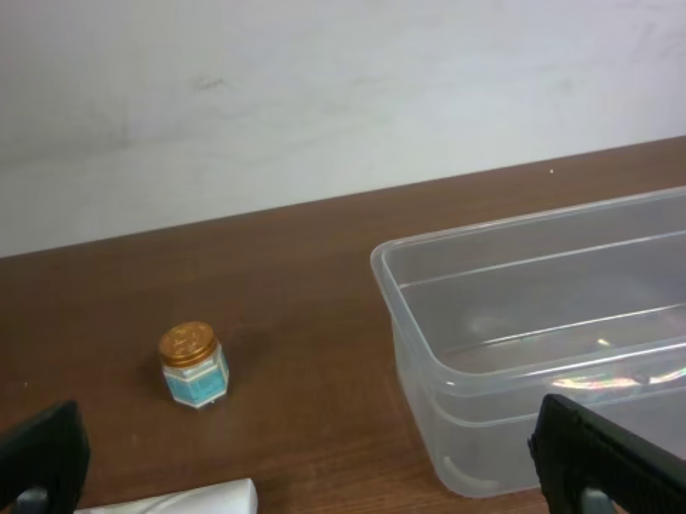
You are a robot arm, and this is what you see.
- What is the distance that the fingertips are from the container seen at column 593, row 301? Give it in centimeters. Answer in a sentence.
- The container seen at column 593, row 301 sits 32.4 centimeters from the gripper's fingertips.
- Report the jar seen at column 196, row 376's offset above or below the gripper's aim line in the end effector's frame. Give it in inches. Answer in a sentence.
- The gripper's vertical error to the jar seen at column 196, row 376, expressed in its own frame, is 5.5 inches down.
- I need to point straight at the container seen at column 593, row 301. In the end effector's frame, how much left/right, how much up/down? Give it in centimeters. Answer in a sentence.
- The in-plane displacement from the gripper axis to the container seen at column 593, row 301 amounts to 20.8 centimeters right and 10.8 centimeters down.
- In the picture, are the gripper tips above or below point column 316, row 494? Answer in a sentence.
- In the picture, the gripper tips are above point column 316, row 494.
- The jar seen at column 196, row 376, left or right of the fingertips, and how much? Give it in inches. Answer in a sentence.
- With respect to the gripper tips, the lateral displacement of the jar seen at column 196, row 376 is 3.2 inches left.
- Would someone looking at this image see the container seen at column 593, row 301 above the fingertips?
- Yes.
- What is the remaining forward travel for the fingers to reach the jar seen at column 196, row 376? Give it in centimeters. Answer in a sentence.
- The jar seen at column 196, row 376 lies ahead of the gripper tips, along the gripper axis, by 17.7 centimeters.
